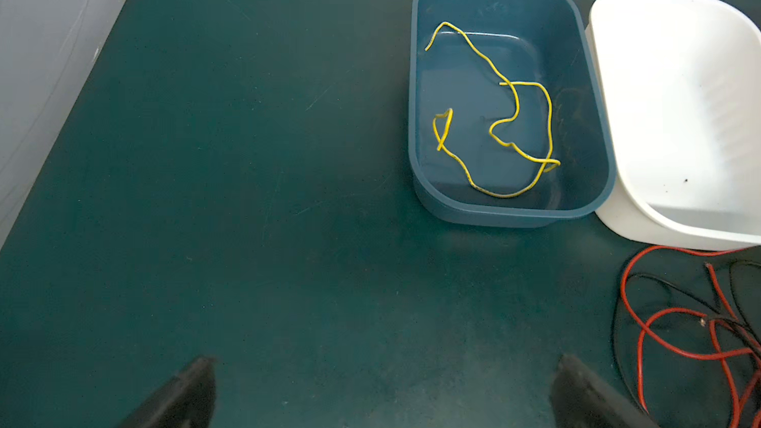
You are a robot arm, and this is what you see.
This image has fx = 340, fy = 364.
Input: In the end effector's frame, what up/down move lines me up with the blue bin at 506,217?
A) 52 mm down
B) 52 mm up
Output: A
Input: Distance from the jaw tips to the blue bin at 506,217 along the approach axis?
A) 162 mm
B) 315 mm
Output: A
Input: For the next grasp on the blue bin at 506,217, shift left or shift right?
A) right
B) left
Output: A
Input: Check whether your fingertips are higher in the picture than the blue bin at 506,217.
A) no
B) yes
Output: A
